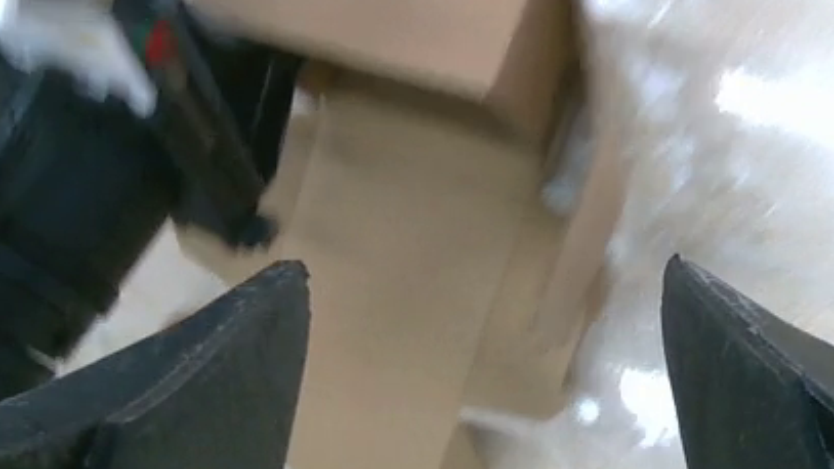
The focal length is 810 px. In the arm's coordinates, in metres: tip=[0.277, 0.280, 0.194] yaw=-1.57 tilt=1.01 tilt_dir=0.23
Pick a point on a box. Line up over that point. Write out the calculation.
Box: at (425, 3)
Spot straight below the gripper: (637, 266)
Offset right in the image ≈ -0.045 m
Offset up in the image ≈ 0.079 m
Image right, in the arm's axes = (cos(yaw), sin(yaw)) = (cos(-1.57), sin(-1.57)) = (0.001, -1.000)
Image up, in the arm's axes = (-sin(yaw), cos(yaw)) = (1.000, 0.001)
Move = offset right * image right + offset up * image up = -0.045 * (0.001, -1.000) + 0.079 * (1.000, 0.001) = (0.079, 0.045) m
New position = tip + move = (0.277, 0.280) + (0.079, 0.045) = (0.356, 0.325) m
Length of the move = sqrt(0.079^2 + 0.045^2) = 0.091 m
Lined up before the move (within 0.02 m)? 0.091 >= 0.02, so no
